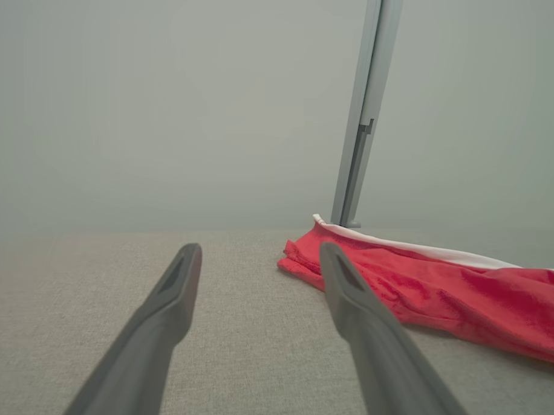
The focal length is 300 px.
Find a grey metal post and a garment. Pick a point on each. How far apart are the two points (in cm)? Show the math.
Grey metal post: pixel (360, 118), depth ≈ 66.9 cm
Garment: pixel (521, 310), depth ≈ 23.2 cm
Gap in the image plane ≈ 31.8 cm
Depth gap = 66.9 − 23.2 = 43.7 cm
Total distance = √(gap in the image plane² + depth gap²) = √(31.8² + 43.7²) = 54.0 cm
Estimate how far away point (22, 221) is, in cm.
64.5
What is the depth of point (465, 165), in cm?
74.0
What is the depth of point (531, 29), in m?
0.614
